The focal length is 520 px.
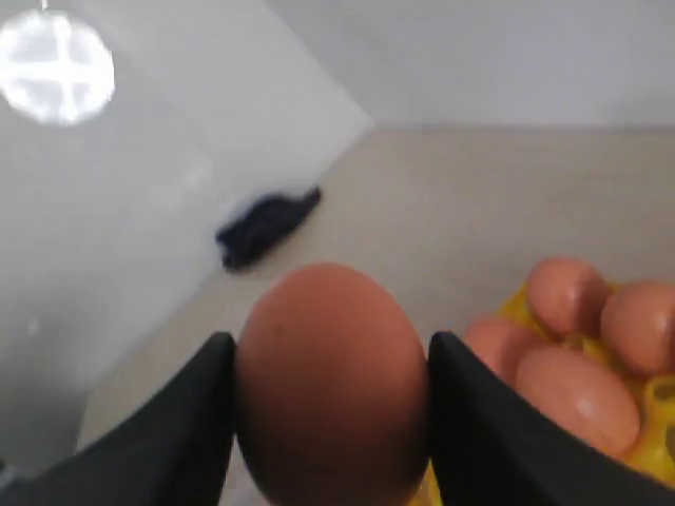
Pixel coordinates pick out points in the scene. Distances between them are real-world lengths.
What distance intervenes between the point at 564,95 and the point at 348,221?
1.096 ft

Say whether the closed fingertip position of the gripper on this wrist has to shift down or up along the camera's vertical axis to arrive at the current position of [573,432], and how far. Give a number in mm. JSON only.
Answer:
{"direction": "down", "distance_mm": 51}

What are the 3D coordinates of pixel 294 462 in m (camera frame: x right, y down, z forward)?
(-0.007, 0.042, 0.094)

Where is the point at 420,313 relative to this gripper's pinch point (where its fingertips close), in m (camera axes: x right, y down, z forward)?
(0.075, 0.040, 0.336)

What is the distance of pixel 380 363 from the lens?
0.320 ft

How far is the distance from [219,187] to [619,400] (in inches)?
30.01

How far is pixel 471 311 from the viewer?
41.2 cm

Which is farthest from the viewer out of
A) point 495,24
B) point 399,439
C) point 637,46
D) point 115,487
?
point 495,24

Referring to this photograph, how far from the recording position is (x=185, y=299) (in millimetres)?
913

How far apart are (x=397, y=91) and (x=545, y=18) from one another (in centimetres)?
34.8

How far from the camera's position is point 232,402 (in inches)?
4.26

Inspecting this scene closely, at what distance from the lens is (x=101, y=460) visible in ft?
0.233

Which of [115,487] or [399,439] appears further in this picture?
[399,439]

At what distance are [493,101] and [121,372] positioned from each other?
0.744 meters

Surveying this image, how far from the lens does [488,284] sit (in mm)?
423

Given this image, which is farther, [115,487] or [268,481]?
[268,481]

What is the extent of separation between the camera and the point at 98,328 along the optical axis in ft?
2.858

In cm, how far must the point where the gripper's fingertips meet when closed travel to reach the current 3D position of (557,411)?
14.5

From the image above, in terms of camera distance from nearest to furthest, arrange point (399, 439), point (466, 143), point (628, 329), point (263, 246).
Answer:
1. point (399, 439)
2. point (628, 329)
3. point (466, 143)
4. point (263, 246)

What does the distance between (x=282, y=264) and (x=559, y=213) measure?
0.444 meters

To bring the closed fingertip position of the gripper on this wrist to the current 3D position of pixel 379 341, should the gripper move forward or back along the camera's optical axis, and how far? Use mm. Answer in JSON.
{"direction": "back", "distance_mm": 20}

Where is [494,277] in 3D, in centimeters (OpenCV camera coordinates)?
(12.9, 3.8, 42.6)

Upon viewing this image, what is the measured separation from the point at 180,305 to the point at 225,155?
0.273 meters

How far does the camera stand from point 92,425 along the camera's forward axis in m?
0.814

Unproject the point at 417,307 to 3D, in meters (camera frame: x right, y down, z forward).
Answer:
(0.073, 0.068, 0.465)

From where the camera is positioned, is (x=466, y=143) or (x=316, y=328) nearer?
(x=316, y=328)

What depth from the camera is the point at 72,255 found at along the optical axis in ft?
2.706
